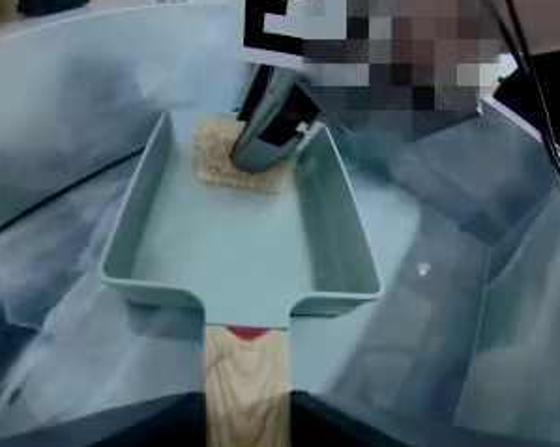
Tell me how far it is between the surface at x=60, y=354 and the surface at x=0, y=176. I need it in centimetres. 13.6 cm.
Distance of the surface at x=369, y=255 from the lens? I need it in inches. 7.0 in.
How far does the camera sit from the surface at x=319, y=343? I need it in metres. 0.166 m.
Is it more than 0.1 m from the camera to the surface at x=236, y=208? Yep.
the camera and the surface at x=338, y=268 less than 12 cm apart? Nope.
